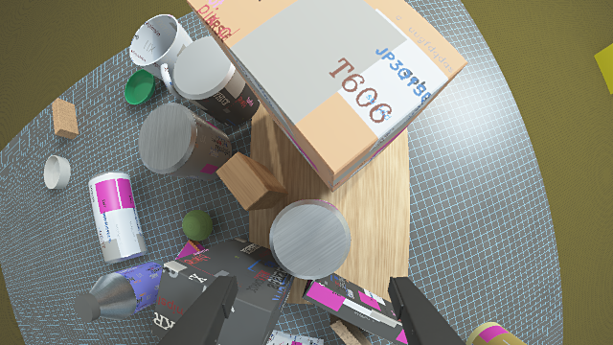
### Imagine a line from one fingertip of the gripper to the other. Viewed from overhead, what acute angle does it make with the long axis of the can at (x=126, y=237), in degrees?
Roughly 72°.

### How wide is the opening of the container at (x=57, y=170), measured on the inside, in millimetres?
Roughly 60mm.

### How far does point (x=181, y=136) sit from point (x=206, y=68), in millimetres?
Roughly 72mm.

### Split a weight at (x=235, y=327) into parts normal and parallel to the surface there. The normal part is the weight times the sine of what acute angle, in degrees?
Roughly 90°.

